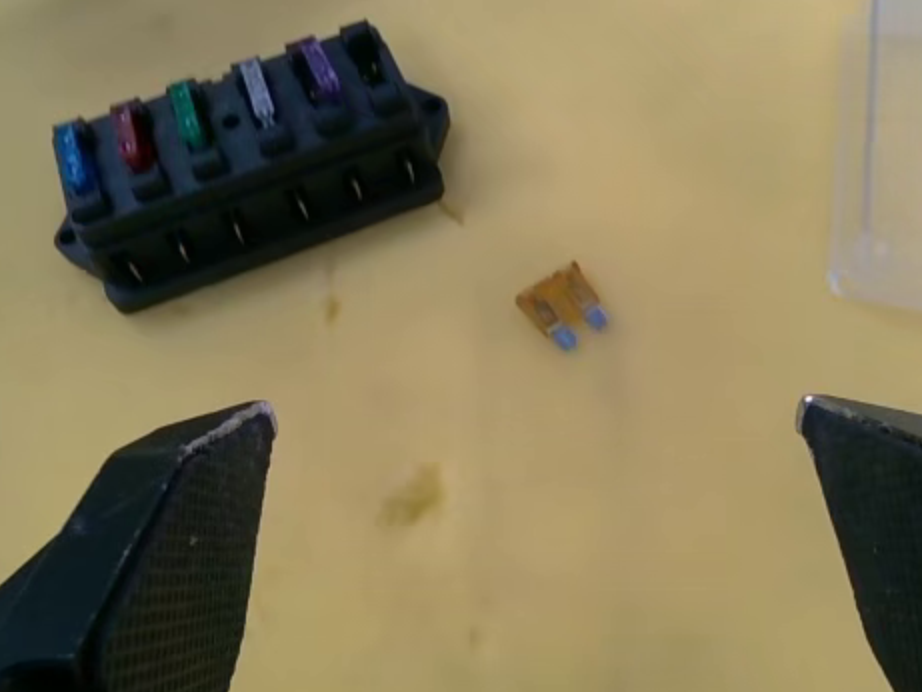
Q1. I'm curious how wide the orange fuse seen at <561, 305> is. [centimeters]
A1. About 1.8 cm.

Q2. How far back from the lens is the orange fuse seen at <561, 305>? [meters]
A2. About 0.194 m.

